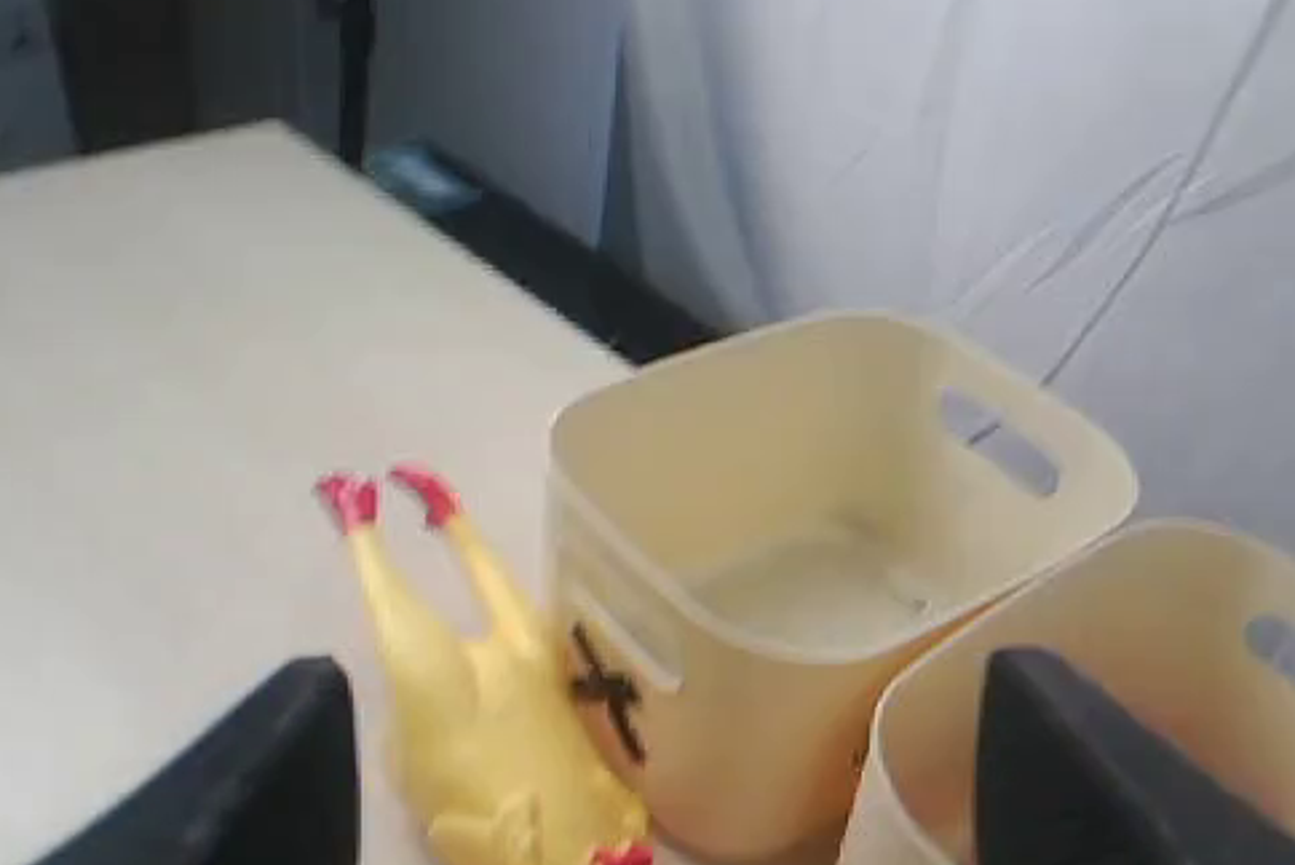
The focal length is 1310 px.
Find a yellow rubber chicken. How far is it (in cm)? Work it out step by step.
Position in the image: (523, 810)
Edges: (439, 856), (604, 763)
Span in pixels = √((604 − 439)² + (856 − 763)²) = 189 px
Real span ≈ 7.0 cm
Distance from the camera = focal length × real span ÷ span in pixels = 1310 × 7.0 ÷ 189 = 48.5 cm
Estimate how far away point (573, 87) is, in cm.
126.3
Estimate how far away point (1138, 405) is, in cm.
77.2
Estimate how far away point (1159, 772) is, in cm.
9.3
